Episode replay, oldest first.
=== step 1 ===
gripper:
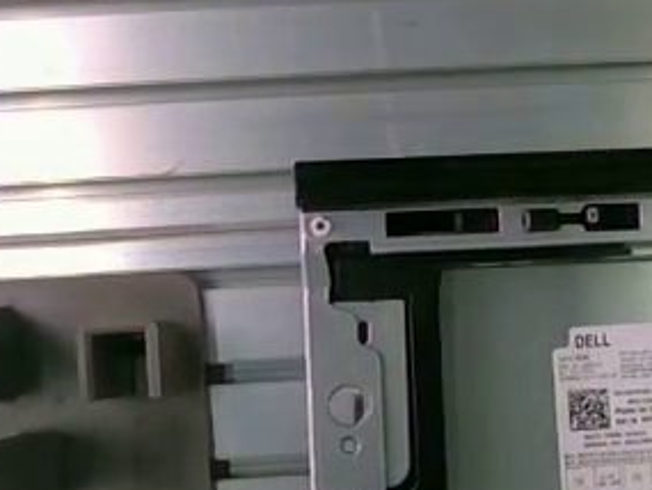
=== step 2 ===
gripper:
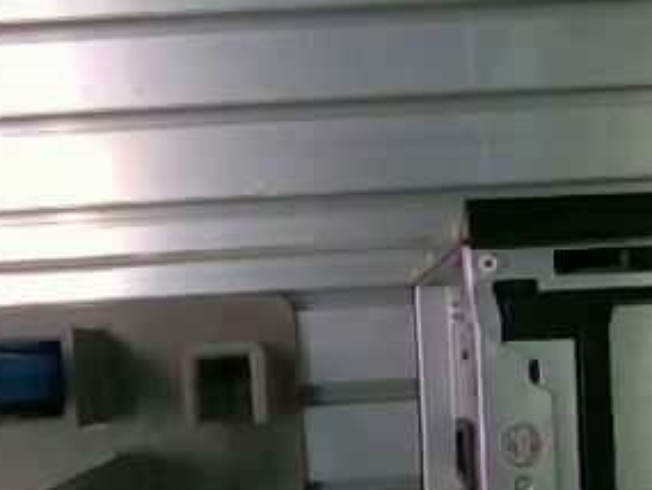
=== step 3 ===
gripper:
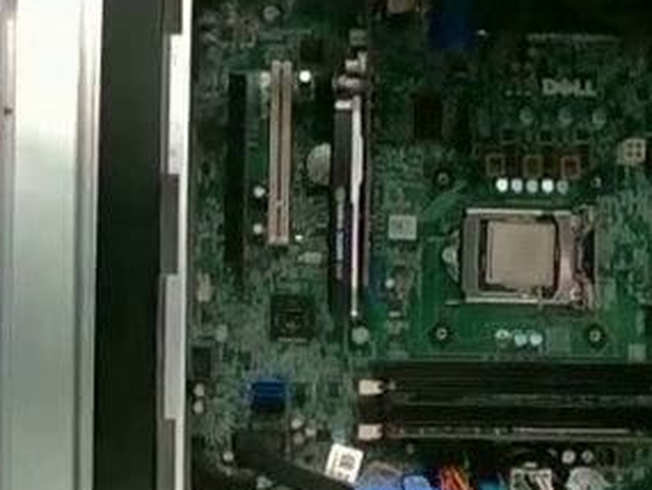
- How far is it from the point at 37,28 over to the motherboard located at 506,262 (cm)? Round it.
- about 26 cm
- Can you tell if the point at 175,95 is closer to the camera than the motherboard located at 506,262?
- yes
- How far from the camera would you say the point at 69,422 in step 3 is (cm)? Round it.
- about 44 cm
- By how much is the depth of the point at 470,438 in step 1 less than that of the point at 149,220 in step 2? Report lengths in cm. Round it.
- 17 cm
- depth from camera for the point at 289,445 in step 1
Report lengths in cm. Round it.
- about 37 cm
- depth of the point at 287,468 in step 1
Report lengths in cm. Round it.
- about 37 cm
